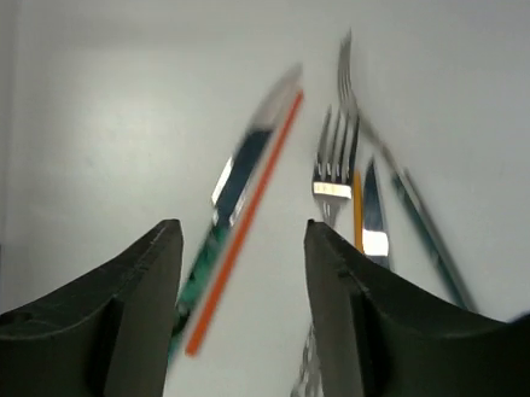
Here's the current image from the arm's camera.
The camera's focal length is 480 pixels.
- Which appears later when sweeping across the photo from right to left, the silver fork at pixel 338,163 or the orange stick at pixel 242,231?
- The orange stick
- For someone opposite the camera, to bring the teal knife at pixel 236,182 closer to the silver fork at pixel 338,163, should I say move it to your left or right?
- Left
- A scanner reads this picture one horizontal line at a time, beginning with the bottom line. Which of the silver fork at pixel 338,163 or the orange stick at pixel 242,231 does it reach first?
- The orange stick
